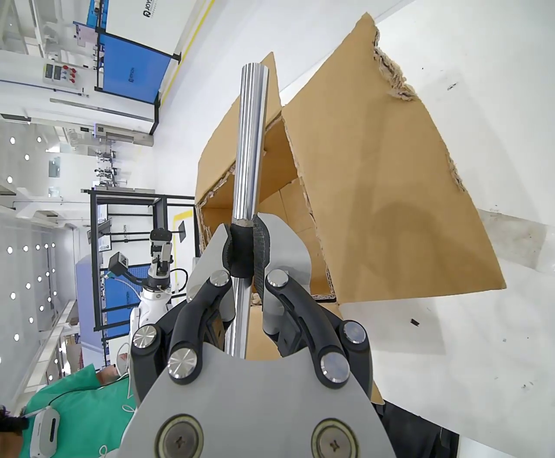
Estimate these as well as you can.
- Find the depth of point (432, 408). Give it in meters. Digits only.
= 0.25
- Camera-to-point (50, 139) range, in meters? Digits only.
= 4.04
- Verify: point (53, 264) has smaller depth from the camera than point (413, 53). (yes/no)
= no
